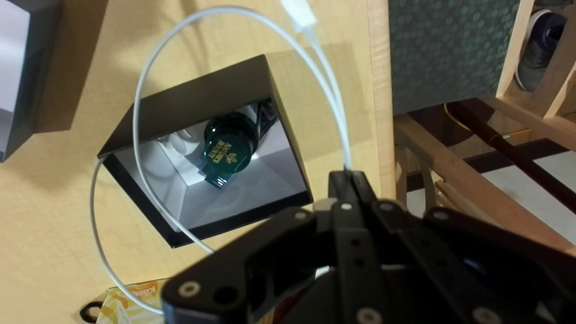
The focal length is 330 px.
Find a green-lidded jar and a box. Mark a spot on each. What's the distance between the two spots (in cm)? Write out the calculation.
Green-lidded jar: pixel (231, 132), depth ≈ 27.0 cm
Box: pixel (267, 188), depth ≈ 35.9 cm
Difference across the image ≈ 5.8 cm
Depth difference = 35.9 − 27.0 = 8.9 cm
Straight-line distance = √(difference across the image² + depth difference²) = √(5.8² + 8.9²) = 10.6 cm
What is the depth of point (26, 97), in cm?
30.1
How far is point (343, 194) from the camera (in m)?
0.144
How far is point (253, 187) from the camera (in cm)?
36.7
